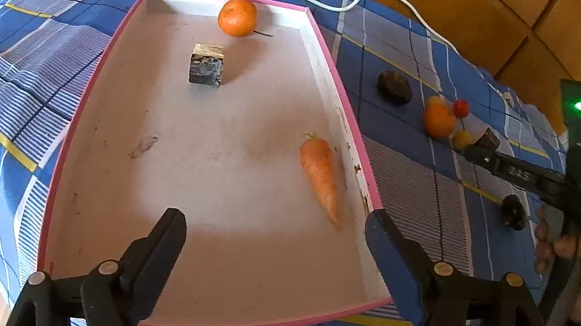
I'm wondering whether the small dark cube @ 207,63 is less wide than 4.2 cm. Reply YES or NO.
YES.
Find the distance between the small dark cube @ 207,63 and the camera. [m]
0.189 m.
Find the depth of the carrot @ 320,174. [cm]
17.0 cm.
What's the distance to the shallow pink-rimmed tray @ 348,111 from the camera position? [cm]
19.6 cm.
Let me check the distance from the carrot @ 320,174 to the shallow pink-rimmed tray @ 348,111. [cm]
5.6 cm.
